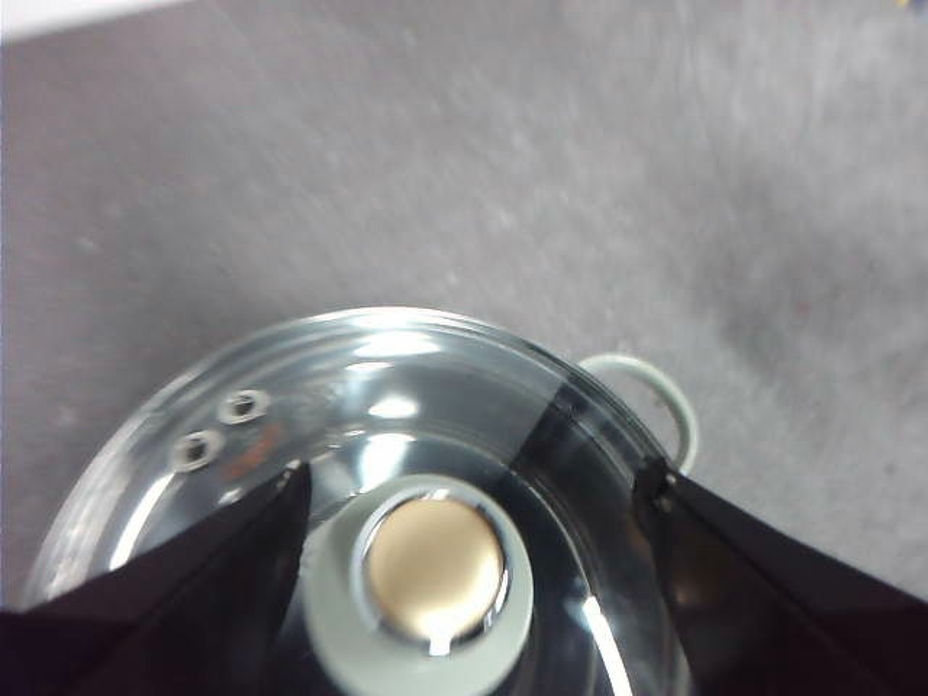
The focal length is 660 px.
<question>fingertips to the knob at (432, 573), forward component along the gripper's pointing direction only?</question>
<answer>3.7 centimetres</answer>
<question>In the gripper's own frame, what is the left/right and up/down move toward the knob at (432, 573)?</question>
<answer>1.2 centimetres to the left, 5.3 centimetres down</answer>
